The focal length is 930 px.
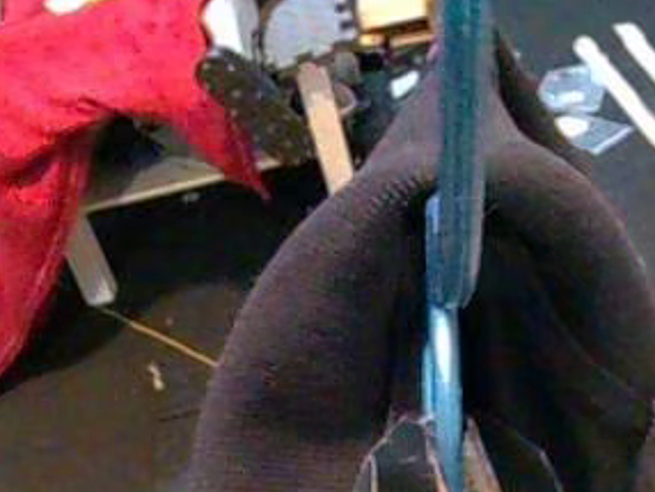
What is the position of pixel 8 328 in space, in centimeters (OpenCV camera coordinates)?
(-47.3, 12.6, 142.1)

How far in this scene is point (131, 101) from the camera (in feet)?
4.185

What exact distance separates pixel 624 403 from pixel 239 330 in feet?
0.170

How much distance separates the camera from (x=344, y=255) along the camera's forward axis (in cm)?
11.6

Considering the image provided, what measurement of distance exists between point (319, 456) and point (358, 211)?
0.031m

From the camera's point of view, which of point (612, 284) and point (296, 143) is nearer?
point (612, 284)

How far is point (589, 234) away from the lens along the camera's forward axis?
12.1 centimetres

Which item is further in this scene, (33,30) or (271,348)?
(33,30)

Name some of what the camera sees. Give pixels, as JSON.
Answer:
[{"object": "blue hanger", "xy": [452, 122]}]

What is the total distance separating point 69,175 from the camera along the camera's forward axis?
51.87 inches

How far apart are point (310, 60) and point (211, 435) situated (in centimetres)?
120.2

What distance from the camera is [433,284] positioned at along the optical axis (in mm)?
101

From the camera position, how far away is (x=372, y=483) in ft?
0.281

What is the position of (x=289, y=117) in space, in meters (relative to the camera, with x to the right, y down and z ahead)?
(-0.046, -0.155, 1.192)

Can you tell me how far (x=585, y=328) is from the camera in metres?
0.124

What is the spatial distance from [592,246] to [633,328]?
1.3 centimetres

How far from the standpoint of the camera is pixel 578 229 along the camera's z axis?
12.1 cm
